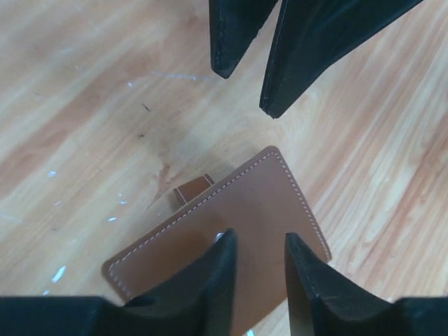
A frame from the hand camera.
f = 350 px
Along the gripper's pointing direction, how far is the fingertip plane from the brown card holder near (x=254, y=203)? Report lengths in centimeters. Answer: 2.9
